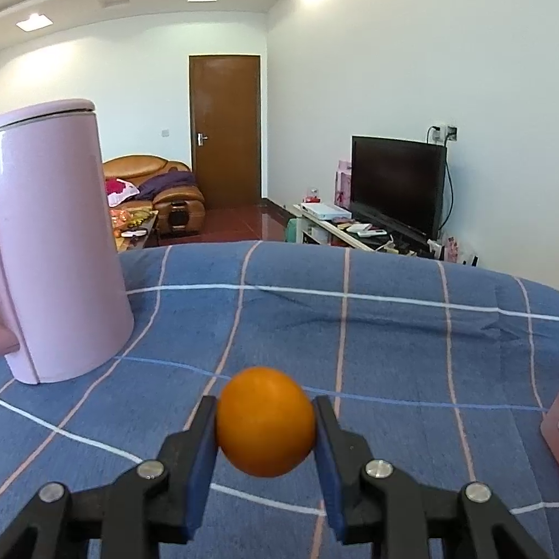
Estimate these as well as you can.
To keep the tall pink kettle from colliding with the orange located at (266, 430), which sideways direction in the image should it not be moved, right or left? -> right
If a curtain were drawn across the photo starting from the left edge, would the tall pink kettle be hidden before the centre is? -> yes
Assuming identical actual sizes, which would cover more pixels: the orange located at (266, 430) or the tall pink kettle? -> the orange
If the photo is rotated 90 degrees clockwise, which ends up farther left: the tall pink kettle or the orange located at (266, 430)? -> the orange
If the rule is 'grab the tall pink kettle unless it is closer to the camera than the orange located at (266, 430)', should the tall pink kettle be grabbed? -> yes
